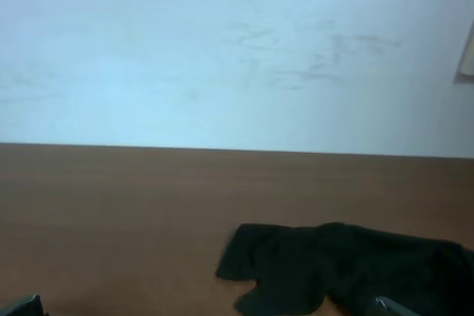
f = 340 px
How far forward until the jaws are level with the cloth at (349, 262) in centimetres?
18.8 cm.
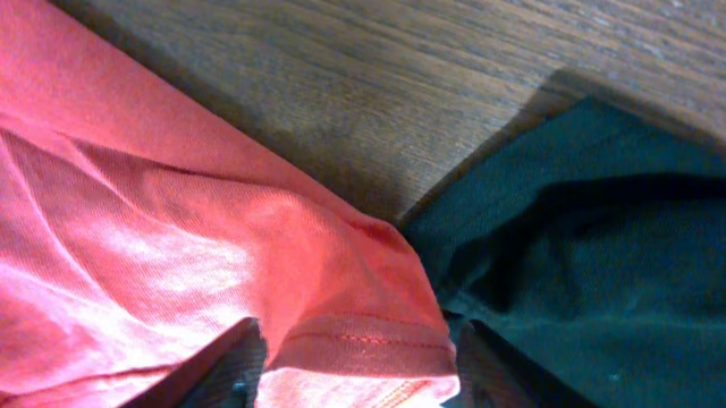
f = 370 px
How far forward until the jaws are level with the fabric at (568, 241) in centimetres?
3.0 cm.
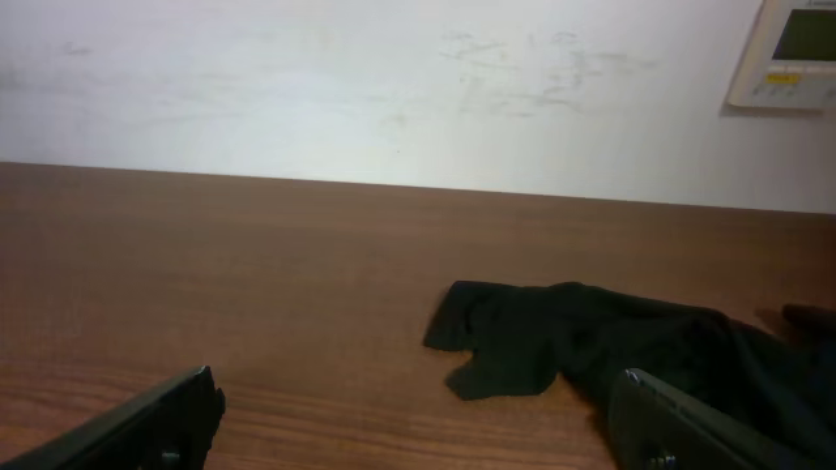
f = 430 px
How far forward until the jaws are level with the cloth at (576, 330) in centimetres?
19.6 cm.
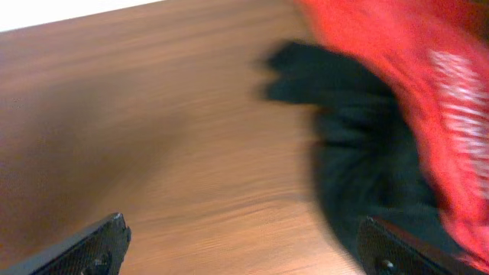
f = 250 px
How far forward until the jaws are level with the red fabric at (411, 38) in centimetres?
35.6 cm.
